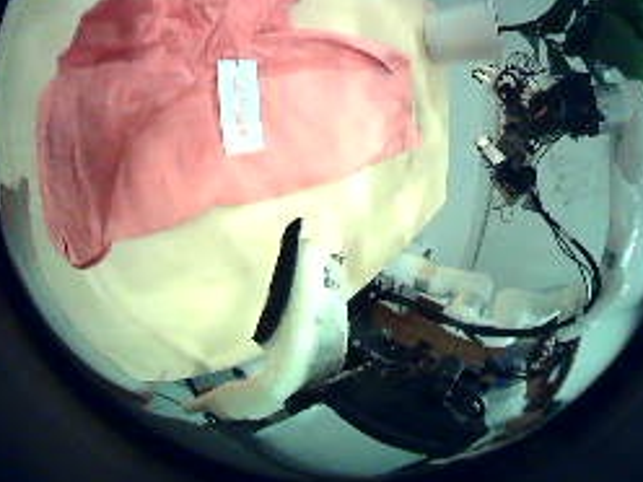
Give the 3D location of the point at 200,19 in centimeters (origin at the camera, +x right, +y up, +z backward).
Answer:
(-11.3, 15.4, -7.4)

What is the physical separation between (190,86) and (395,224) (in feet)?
1.634

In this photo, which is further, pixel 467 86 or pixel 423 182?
pixel 467 86

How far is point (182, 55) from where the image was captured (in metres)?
0.096

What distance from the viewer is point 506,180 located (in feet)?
0.733

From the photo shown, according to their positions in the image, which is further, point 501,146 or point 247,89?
point 501,146

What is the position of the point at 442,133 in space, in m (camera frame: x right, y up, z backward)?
(0.406, 0.310, -0.511)

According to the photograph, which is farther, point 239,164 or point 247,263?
point 247,263

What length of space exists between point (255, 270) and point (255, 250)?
0.118 ft

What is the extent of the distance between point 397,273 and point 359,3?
0.673m

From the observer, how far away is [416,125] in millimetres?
391

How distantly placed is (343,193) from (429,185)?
0.383 m

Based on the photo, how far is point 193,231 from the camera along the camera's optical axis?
222 mm

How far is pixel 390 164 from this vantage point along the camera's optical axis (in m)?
0.385

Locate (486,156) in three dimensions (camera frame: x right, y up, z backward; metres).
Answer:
(0.267, 0.100, -0.238)

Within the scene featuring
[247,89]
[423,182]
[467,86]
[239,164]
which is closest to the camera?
[247,89]

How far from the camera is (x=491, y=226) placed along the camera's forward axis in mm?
1046

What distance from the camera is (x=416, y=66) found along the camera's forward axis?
30.2 centimetres

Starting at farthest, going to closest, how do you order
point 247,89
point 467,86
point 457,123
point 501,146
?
point 457,123 → point 467,86 → point 501,146 → point 247,89

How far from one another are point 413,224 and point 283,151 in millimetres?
499

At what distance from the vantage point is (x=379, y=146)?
1.014 ft

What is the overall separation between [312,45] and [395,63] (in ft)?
0.614

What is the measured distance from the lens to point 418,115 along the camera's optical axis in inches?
15.09
